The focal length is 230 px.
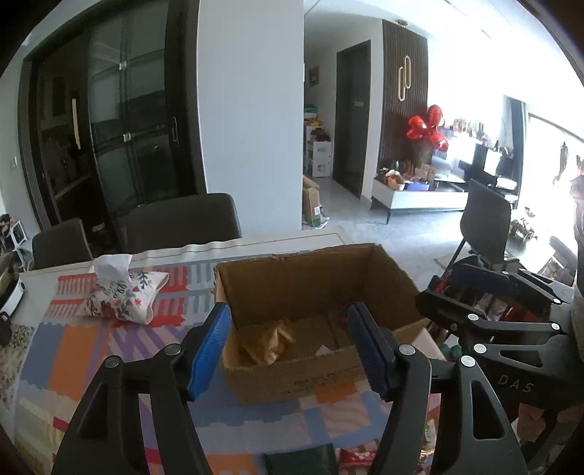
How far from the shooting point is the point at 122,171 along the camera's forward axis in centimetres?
109.2

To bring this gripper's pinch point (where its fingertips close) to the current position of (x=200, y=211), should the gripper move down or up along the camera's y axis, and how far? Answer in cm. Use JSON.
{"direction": "up", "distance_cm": 14.1}

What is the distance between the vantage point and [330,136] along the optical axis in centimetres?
318.8

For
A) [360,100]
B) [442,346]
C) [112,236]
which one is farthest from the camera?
[360,100]

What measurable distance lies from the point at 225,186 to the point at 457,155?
3.101m

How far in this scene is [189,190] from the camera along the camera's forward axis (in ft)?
4.172

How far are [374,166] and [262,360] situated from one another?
246.4cm

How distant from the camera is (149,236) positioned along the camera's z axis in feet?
1.901

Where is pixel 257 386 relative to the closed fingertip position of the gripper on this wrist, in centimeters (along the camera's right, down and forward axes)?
(-3.2, 10.4, 6.4)

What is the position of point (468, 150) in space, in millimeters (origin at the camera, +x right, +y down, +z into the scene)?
(2629, -1442, 2277)

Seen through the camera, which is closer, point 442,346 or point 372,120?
point 442,346

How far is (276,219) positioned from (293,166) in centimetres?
36.8

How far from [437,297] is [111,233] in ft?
5.937

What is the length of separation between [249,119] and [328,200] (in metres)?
1.758

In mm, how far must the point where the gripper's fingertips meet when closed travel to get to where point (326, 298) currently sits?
238

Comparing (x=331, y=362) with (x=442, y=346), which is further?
(x=442, y=346)

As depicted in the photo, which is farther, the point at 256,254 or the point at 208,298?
the point at 256,254

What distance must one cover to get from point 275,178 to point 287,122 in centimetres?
34.9

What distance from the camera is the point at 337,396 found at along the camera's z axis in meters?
0.265

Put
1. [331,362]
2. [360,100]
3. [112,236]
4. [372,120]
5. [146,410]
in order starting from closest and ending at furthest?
[331,362]
[146,410]
[112,236]
[372,120]
[360,100]

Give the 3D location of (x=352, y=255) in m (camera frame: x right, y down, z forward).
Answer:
(0.091, 0.010, 0.313)

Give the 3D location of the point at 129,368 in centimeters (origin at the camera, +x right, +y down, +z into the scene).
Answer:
(-6.4, 4.8, 6.3)

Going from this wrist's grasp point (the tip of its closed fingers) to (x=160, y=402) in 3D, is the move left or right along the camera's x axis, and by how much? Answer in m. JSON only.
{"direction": "left", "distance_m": 0.041}

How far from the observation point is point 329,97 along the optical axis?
9.578ft

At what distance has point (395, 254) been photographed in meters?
1.769

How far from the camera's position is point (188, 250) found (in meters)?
0.559

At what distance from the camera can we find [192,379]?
2.59 inches
